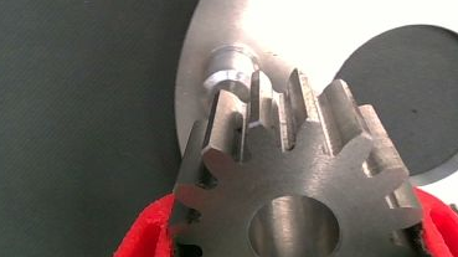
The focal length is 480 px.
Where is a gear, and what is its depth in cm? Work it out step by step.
Location: (294, 178)
Edge pixels: (178, 198), (415, 198)
Apparent span = 415 - 178 = 237 px
True span: about 3.9 cm
Distance = focal length * true span / apparent span = 480 * 3.9 / 237 = 7.9 cm
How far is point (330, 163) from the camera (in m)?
0.074
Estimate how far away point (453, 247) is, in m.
0.078
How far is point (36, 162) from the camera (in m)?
0.150
